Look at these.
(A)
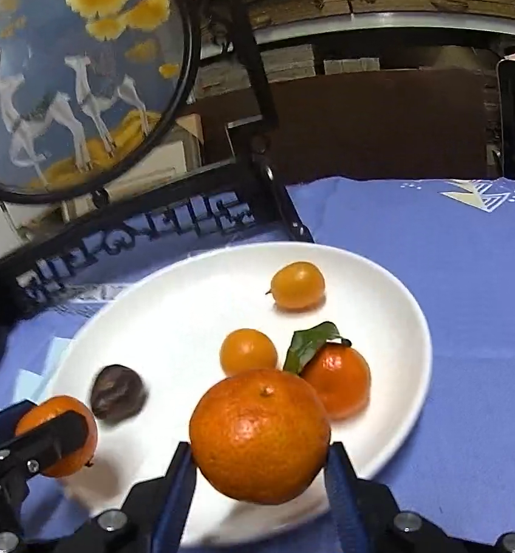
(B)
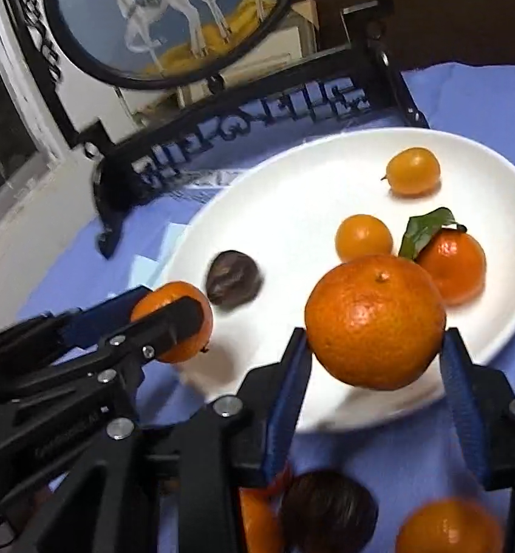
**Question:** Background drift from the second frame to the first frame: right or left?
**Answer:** left

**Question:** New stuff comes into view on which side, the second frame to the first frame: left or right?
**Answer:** right

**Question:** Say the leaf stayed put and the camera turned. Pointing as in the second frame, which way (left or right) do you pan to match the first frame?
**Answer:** right

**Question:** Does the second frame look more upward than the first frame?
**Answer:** no

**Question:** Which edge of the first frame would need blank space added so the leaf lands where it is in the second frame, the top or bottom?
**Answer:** bottom

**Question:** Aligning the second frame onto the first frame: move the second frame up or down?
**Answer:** down

